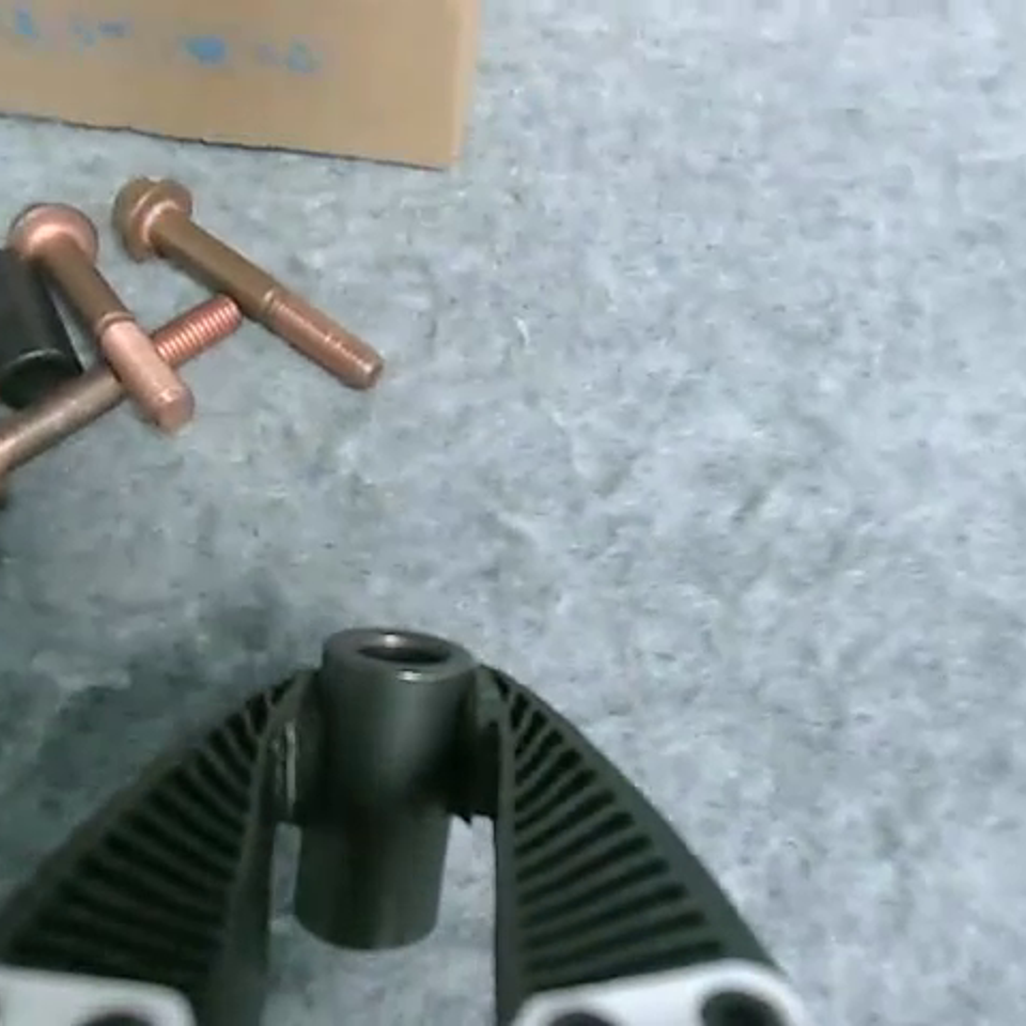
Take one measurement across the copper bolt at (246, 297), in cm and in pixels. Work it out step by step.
True size ≈ 7.2 cm
Edge pixels: (122, 190), (349, 385)
Apparent size = sqrt((349 - 122)^2 + (385 - 190)^2) = 299 px
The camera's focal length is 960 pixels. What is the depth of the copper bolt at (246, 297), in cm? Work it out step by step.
Depth = focal length * true size / apparent size = 960 * 7.2 / 299 = 23.1 cm
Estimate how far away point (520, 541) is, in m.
0.196
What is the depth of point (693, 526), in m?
0.198
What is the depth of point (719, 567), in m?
0.194
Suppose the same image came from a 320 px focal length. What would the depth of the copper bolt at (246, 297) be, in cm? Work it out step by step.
Depth = focal length * true size / apparent size = 320 * 7.2 / 299 = 7.7 cm
